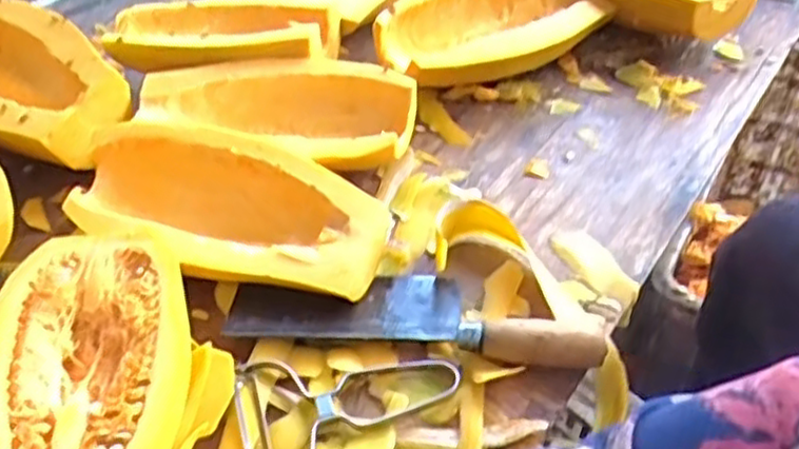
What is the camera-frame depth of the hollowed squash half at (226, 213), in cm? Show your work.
Edges: (94, 158), (378, 267)
True size across the view ~ 23.8 cm
Apparent size = sqrt((378 - 94)**2 + (267 - 158)**2) = 304 px
Focal length ~ 750 px
Depth = focal length * true size / apparent size = 750 * 23.8 / 304 = 58.7 cm
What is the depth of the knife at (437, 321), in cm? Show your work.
Edges: (236, 297), (602, 331)
True size across the view ~ 27.0 cm
Apparent size = sqrt((602 - 236)**2 + (331 - 297)**2) = 368 px
Depth = focal length * true size / apparent size = 750 * 27.0 / 368 = 55.0 cm
